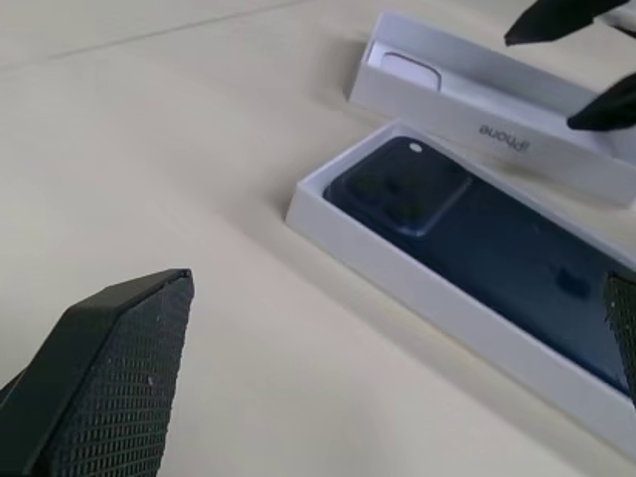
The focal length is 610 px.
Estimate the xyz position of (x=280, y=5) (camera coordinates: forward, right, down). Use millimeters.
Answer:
(378, -23, -145)

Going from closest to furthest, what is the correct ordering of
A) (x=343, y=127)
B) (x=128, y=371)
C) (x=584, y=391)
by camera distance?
(x=128, y=371) < (x=584, y=391) < (x=343, y=127)

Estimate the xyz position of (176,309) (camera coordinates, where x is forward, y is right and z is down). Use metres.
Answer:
(0.095, -0.022, 0.011)

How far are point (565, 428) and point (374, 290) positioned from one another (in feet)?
0.26

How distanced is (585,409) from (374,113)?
0.18 metres

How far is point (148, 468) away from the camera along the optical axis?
0.08 m

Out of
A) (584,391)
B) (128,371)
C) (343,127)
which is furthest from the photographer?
(343,127)

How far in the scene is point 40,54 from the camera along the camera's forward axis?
26.5 cm

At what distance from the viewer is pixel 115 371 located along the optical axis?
7.1 centimetres

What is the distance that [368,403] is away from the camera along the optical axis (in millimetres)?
186

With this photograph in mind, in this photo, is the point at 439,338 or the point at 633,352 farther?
the point at 439,338

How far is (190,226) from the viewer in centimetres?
21.8

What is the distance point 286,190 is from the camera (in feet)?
0.82

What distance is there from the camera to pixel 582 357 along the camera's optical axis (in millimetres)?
201

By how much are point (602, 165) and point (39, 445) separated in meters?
0.32

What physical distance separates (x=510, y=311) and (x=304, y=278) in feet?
0.24

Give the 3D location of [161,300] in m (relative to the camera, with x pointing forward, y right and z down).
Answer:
(0.089, -0.022, 0.009)

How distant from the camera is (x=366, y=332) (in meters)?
0.21

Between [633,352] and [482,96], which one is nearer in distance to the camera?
[633,352]

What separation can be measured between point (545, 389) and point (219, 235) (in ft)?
0.41

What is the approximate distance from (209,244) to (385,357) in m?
0.07

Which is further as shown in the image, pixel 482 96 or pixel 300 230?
pixel 482 96

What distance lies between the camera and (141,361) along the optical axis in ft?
0.26
